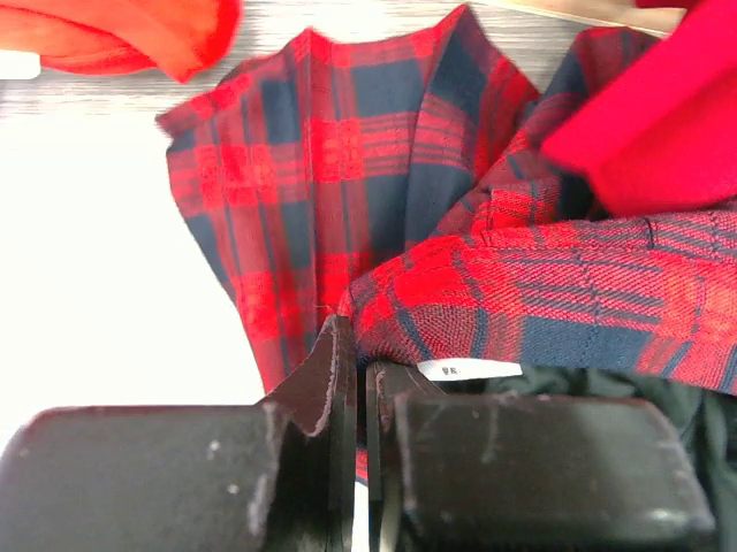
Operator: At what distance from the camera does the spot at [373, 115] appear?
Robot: 0.301 meters
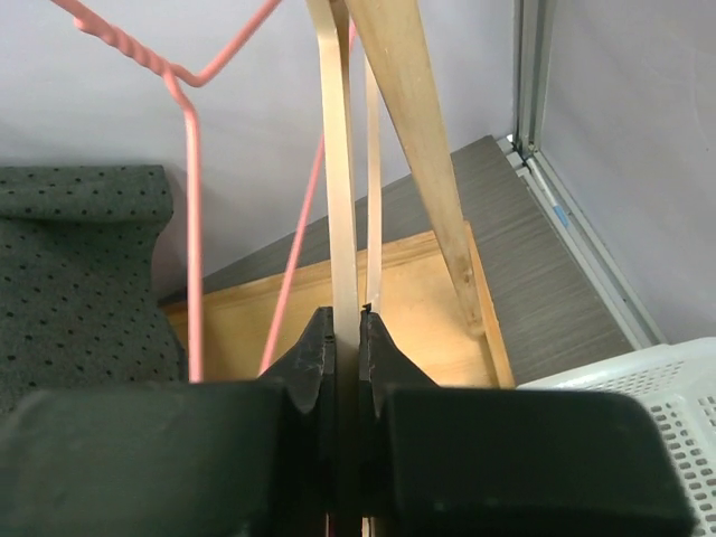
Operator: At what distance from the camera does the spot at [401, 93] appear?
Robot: 0.131 meters
